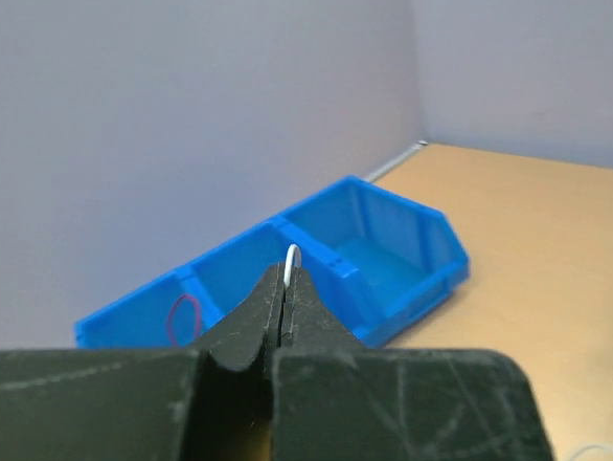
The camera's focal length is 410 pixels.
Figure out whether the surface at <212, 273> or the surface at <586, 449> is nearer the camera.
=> The surface at <586, 449>.
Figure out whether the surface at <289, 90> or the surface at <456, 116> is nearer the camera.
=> The surface at <289, 90>.
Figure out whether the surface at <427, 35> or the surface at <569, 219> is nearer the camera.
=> The surface at <569, 219>.
